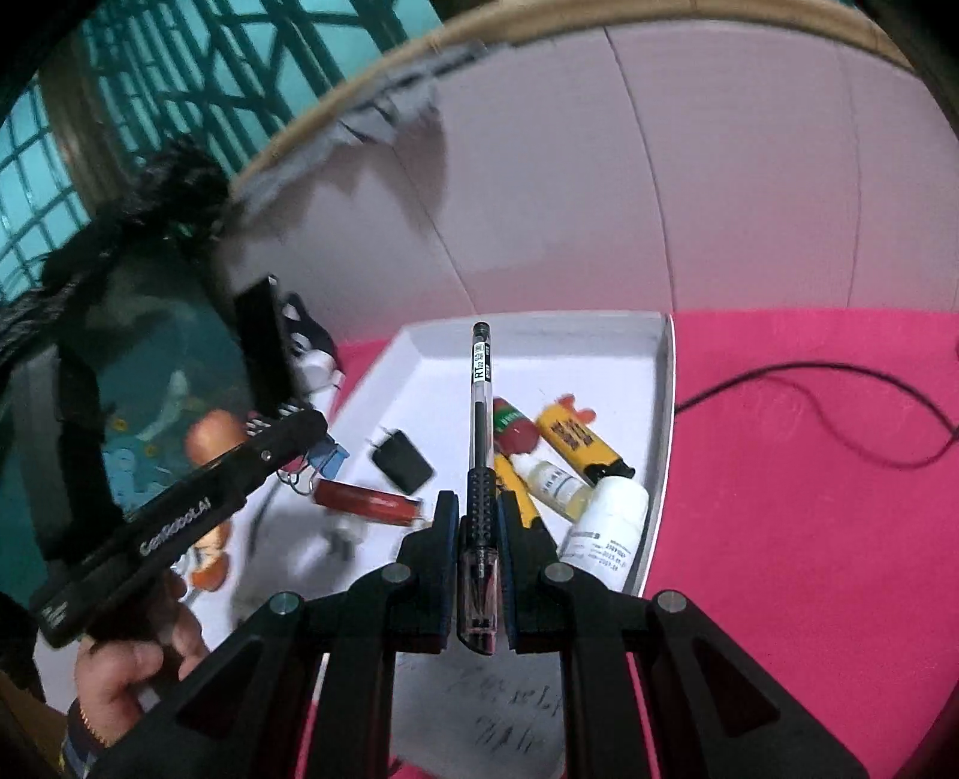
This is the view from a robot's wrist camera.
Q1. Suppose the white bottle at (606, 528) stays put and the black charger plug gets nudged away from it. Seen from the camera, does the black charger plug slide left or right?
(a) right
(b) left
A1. b

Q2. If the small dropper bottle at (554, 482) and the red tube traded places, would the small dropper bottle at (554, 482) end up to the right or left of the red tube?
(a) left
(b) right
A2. a

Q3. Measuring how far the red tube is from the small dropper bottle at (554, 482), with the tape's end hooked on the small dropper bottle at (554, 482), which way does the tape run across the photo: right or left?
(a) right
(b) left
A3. b

